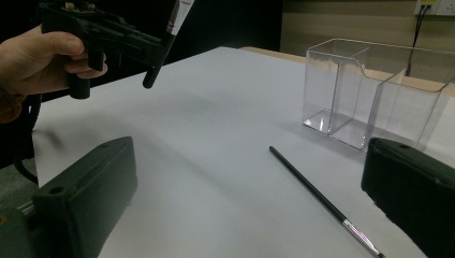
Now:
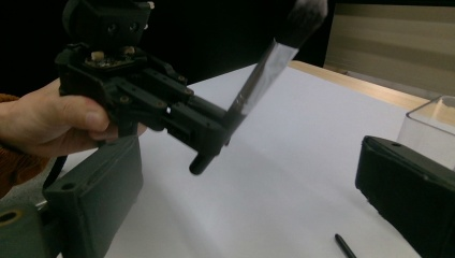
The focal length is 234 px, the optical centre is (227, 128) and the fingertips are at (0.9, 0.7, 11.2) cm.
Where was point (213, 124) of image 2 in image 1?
[155, 43]
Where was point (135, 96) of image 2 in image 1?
[102, 29]
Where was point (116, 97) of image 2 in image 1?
[89, 28]
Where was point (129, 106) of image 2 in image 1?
[99, 35]
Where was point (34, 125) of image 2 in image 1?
[21, 57]
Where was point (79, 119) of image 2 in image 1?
[62, 46]
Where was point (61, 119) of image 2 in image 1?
[48, 48]
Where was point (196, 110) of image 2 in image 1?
[144, 38]
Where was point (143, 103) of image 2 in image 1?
[108, 33]
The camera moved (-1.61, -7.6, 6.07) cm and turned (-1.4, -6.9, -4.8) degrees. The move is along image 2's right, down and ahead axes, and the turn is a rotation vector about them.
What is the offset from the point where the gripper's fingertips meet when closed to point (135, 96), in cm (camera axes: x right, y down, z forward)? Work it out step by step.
Same point in image 1: (102, 29)
Lens distortion: small
Corrected for the turn = (102, 29) rotated by (1.4, 6.9, 4.8) degrees = (143, 19)
Disparity in y = 19 - 96 = -77 px
Pixels from centre = 19 - 128 = -109 px
Depth = (focal length * move down - pixels from centre * move ahead) / disparity = (234 * (-7.6) - (-109) * 6.07) / (-77) = (-1778.4 - (-661.63)) / (-77) = -1116.77 / (-77) = 14.5 cm
Right of the camera = (x - centre x) * depth / focal length = (135 - 227) * 14.5 / 234 = -5.7 cm
Down from the camera = (y - centre y) * depth / focal length = (96 - 128) * 14.5 / 234 = -2.0 cm
Offset = (right, down, depth) - fingertips = (-5.7, -2.0, 14.5) - (0.9, 0.7, 11.2) = (-6.6, -2.7, 3.3) cm
Would the fingertips close on that exact spot? no
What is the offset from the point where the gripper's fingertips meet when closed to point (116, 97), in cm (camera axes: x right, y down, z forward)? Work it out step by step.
Same point in image 1: (89, 28)
Lens distortion: small
Corrected for the turn = (89, 28) rotated by (1.4, 6.9, 4.8) degrees = (132, 18)
Disparity in y = 18 - 97 = -79 px
Pixels from centre = 18 - 128 = -110 px
Depth = (focal length * move down - pixels from centre * move ahead) / disparity = (234 * (-7.6) - (-110) * 6.07) / (-79) = (-1778.4 - (-667.7)) / (-79) = -1110.7 / (-79) = 14.1 cm
Right of the camera = (x - centre x) * depth / focal length = (116 - 227) * 14.1 / 234 = -6.7 cm
Down from the camera = (y - centre y) * depth / focal length = (97 - 128) * 14.1 / 234 = -1.9 cm
Offset = (right, down, depth) - fingertips = (-6.7, -1.9, 14.1) - (0.9, 0.7, 11.2) = (-7.6, -2.6, 2.9) cm
Would the fingertips close on that exact spot? no
